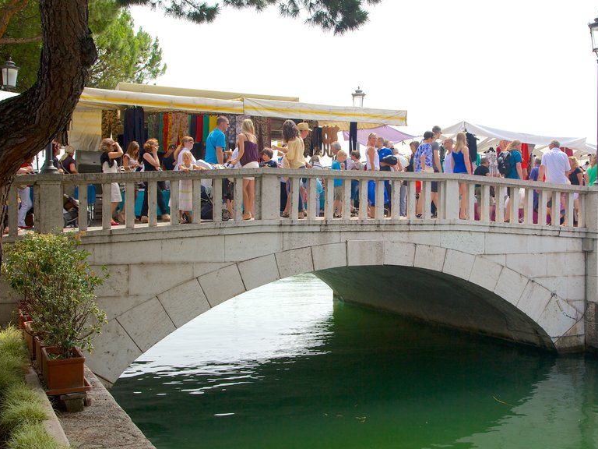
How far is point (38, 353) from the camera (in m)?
5.87
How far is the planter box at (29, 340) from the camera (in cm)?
643.0
